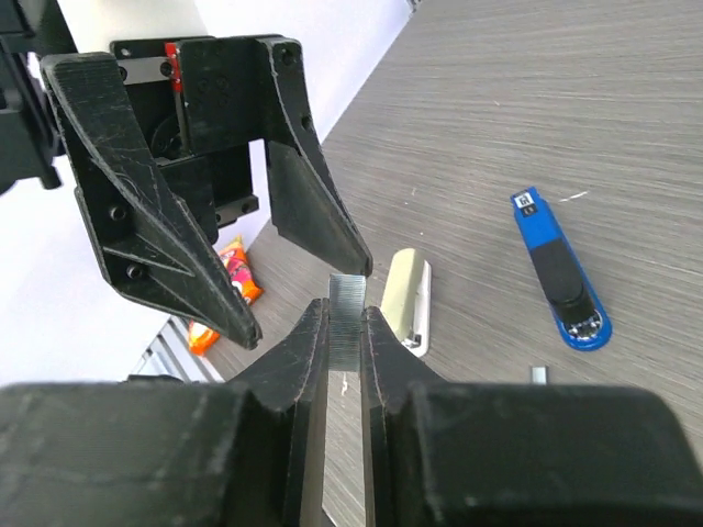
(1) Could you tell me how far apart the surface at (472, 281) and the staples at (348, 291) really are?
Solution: roughly 11.6in
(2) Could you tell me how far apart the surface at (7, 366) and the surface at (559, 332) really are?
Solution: roughly 27.8in
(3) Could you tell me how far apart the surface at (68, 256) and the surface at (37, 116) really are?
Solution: roughly 17.8in
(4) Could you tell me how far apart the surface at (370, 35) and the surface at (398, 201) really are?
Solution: roughly 15.6in
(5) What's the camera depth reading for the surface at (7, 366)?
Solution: roughly 23.6in
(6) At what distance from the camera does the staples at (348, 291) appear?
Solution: roughly 5.9in
